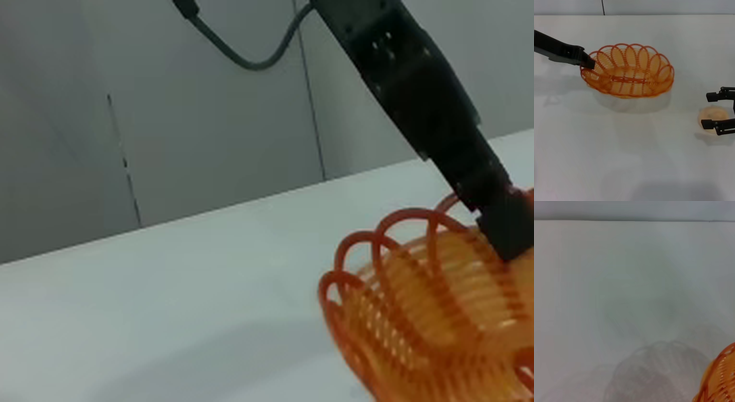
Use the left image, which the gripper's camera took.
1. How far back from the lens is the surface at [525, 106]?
130 centimetres
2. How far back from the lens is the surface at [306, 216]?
79 centimetres
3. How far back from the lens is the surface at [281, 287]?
68 centimetres
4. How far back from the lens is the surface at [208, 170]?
222 centimetres
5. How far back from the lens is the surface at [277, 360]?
60 centimetres
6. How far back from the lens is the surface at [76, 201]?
224 centimetres
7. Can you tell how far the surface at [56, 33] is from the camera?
212 centimetres
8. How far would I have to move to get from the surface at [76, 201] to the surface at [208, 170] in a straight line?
26 centimetres
